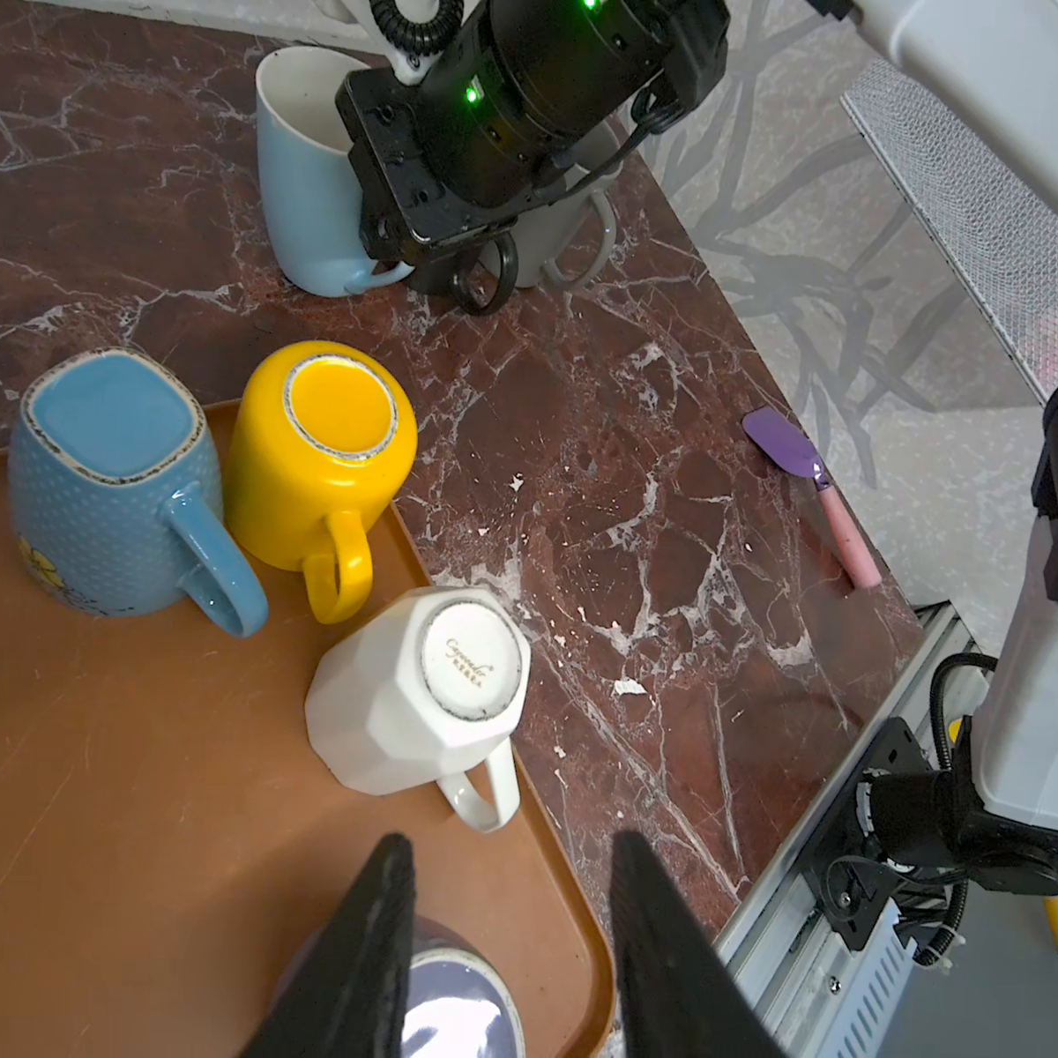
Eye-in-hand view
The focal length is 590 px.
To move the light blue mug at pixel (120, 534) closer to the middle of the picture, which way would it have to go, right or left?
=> right
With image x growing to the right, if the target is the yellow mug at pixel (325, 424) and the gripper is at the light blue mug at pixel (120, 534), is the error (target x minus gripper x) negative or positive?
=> positive
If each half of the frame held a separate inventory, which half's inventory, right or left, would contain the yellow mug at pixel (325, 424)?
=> left
